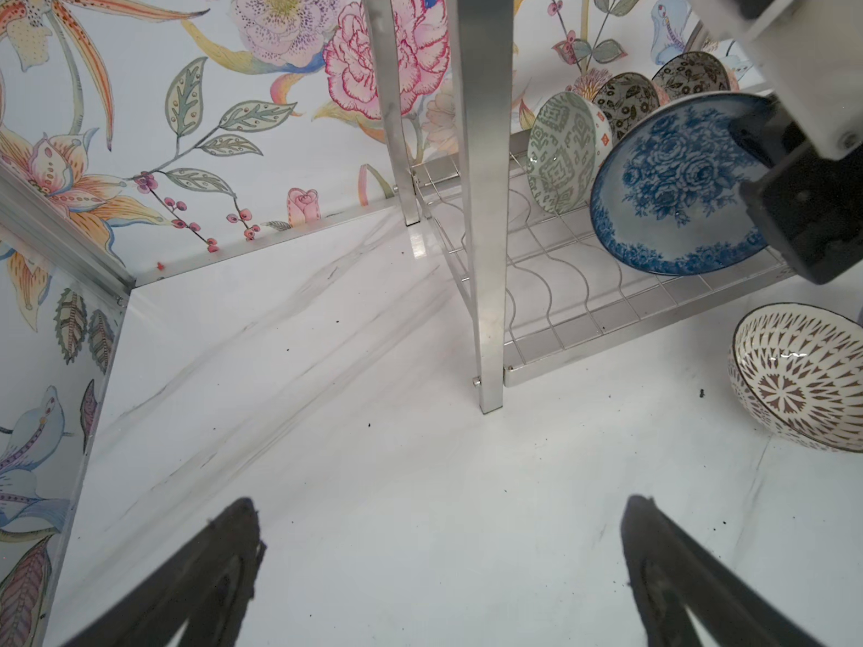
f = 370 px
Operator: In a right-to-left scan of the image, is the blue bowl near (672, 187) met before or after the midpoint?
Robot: Before.
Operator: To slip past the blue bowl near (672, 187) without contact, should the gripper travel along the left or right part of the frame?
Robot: Left.
